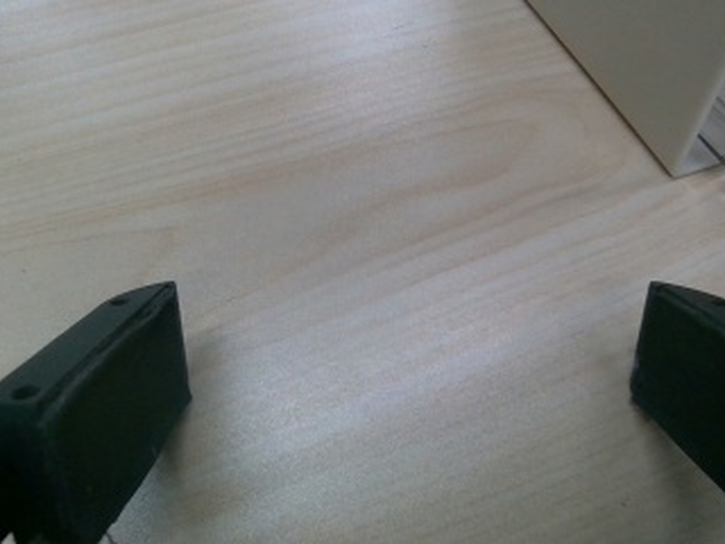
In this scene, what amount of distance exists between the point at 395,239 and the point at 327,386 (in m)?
0.04

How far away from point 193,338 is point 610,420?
0.328 feet

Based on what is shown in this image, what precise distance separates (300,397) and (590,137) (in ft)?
0.39

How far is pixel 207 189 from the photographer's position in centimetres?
14.3

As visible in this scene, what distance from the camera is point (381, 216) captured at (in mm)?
138

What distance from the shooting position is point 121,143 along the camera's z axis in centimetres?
15.2

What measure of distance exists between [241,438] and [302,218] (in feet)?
0.20

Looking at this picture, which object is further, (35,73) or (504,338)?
(35,73)

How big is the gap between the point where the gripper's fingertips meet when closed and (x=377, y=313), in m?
0.01

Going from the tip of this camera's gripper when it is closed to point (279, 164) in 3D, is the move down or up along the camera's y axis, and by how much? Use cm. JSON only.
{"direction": "up", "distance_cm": 4.0}

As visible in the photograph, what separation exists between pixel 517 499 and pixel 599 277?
2.38 inches

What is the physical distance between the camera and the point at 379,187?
14.3cm

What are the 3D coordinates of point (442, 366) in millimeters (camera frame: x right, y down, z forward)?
(19, 22, 117)

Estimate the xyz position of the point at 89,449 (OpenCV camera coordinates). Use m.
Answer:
(-0.034, 0.022, 0.061)

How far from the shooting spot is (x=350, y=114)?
0.517 ft

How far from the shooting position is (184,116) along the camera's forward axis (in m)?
0.16

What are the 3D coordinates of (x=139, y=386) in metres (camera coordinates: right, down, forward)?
(-0.033, 0.017, 0.073)

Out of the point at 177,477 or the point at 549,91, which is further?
the point at 549,91

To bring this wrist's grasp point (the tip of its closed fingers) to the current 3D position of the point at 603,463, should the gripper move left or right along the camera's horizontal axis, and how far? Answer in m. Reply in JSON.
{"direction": "right", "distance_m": 0.044}

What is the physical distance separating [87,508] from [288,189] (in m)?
0.10

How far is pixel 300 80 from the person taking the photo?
0.17 m

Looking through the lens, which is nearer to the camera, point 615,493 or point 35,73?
point 615,493

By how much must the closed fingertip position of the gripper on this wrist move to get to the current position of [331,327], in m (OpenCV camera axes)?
(-0.016, 0.006, 0.009)

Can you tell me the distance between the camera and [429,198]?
0.464ft

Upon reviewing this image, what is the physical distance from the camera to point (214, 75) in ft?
0.55
